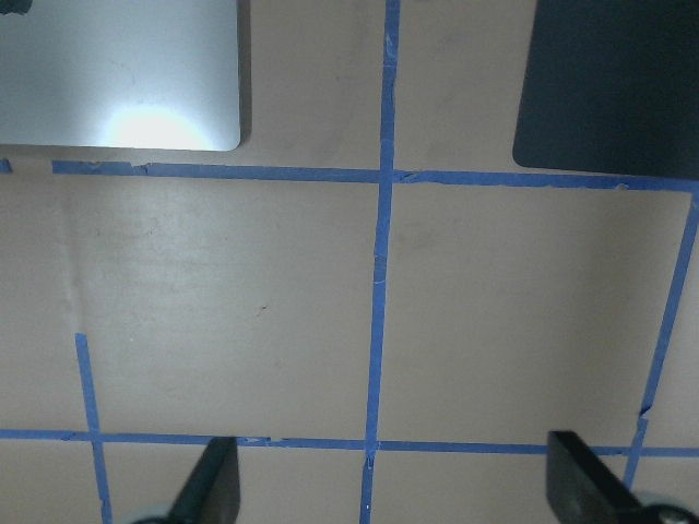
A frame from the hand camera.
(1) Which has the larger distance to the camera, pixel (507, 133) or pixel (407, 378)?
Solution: Pixel (407, 378).
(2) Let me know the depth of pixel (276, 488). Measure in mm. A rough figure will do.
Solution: 471 mm.
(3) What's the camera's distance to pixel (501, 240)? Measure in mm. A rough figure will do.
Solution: 396 mm.
